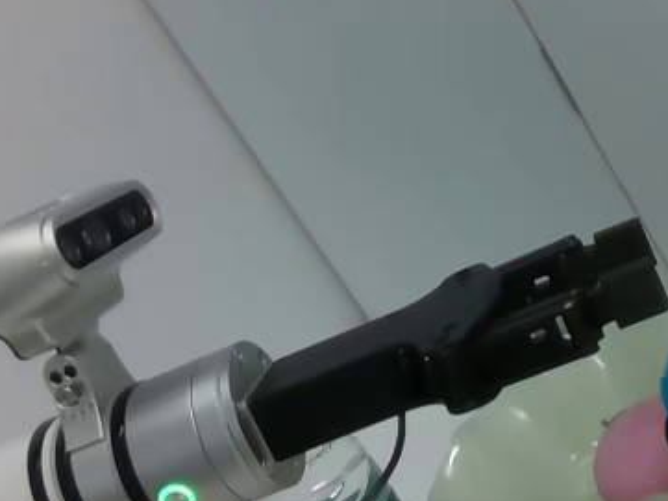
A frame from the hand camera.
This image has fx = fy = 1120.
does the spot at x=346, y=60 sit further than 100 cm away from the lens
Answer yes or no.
no
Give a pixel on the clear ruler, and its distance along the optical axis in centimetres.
not found
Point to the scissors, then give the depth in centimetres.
not in this picture
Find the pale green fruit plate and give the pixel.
x=535, y=481
